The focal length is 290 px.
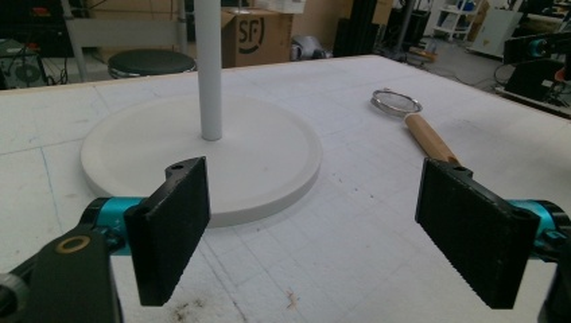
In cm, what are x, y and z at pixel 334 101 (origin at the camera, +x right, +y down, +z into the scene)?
(7.0, -8.7, 42.2)

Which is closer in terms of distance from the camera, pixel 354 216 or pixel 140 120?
pixel 354 216

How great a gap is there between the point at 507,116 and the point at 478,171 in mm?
236

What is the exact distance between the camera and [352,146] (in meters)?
0.320

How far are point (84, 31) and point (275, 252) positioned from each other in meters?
1.936

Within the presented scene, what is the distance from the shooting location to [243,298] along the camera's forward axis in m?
0.161

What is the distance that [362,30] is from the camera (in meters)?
2.232

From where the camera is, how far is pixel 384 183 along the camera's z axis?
0.879ft

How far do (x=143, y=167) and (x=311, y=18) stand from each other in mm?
2962

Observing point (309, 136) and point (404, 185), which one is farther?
point (309, 136)

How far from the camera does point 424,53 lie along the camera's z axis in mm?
3413

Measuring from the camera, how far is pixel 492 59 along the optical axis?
12.251 ft

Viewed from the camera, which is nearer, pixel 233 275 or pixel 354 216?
pixel 233 275

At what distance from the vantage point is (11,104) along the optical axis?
303 millimetres

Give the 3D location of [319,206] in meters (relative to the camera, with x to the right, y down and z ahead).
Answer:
(0.027, 0.036, 0.231)

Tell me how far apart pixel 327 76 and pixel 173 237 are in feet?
1.599

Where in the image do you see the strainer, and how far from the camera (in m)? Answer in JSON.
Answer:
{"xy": [395, 102], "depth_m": 0.429}

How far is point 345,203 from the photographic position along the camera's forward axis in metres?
0.237
